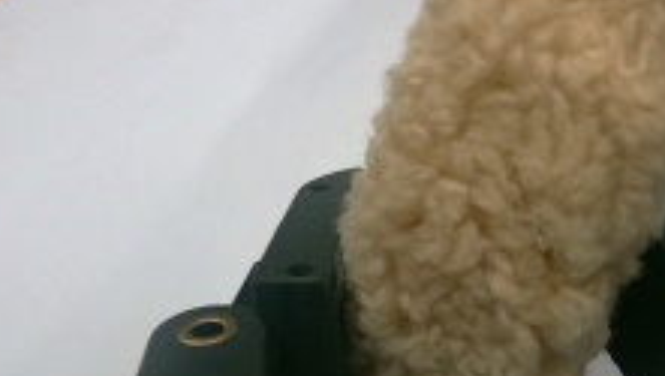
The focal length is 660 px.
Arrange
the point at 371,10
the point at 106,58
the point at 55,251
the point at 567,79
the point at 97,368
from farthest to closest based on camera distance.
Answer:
1. the point at 106,58
2. the point at 371,10
3. the point at 55,251
4. the point at 97,368
5. the point at 567,79

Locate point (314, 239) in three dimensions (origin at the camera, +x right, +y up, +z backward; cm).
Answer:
(-0.2, -0.7, -9.3)

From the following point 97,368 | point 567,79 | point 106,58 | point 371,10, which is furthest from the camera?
point 106,58

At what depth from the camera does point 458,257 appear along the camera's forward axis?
78 millimetres

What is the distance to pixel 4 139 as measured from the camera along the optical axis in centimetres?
30.8

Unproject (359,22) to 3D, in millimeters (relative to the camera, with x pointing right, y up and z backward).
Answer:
(13, 69, -282)

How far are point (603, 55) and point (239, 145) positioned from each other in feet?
0.631

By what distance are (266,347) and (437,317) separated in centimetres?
2.1

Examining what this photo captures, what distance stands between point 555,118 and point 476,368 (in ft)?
0.107

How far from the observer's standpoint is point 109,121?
0.956 feet

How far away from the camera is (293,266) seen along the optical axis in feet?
0.284

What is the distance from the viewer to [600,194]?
7.3 cm

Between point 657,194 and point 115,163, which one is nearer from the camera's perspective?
point 657,194

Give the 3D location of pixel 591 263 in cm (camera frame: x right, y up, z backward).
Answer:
(3.1, -0.9, -7.5)

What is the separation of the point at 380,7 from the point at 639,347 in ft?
0.731

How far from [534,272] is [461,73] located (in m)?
0.025

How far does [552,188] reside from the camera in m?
0.075

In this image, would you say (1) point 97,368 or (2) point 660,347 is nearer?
(2) point 660,347

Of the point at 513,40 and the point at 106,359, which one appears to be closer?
the point at 513,40

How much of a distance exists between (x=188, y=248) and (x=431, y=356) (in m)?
0.156

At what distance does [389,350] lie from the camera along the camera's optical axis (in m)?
0.084

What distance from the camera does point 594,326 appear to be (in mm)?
77

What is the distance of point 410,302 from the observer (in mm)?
82
